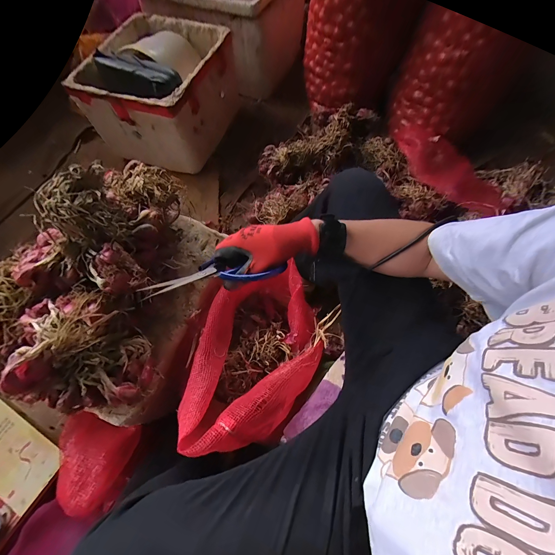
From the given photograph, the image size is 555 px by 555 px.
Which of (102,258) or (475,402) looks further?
(102,258)

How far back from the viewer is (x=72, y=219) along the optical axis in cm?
39.0

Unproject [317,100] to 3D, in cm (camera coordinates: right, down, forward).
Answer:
(18.6, -82.6, 119.9)

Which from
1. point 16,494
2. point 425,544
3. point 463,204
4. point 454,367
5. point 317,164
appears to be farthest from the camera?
point 317,164

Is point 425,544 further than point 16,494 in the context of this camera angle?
No

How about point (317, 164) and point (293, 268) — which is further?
point (317, 164)

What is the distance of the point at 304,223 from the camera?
0.36m

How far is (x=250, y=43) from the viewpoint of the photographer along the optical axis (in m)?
1.07

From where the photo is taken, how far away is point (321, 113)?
1.07m

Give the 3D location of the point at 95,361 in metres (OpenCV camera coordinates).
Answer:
(-0.287, 0.133, 0.405)

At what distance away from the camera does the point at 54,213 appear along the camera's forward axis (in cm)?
38.2

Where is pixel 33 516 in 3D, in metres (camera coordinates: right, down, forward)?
(-0.489, 0.481, 0.516)

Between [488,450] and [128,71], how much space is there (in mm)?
1206

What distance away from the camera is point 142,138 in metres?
0.97

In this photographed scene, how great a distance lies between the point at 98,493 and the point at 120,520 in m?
0.28

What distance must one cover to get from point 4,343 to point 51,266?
5.70 inches

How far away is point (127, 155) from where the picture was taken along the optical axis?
1.10 metres

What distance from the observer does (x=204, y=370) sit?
46.2 cm

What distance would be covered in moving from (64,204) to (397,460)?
525 millimetres

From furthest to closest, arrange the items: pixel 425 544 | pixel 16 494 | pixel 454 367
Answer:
pixel 16 494, pixel 454 367, pixel 425 544

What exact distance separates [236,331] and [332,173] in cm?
76.0

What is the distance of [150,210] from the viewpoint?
50.8 centimetres

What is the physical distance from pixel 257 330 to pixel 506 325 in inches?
17.67
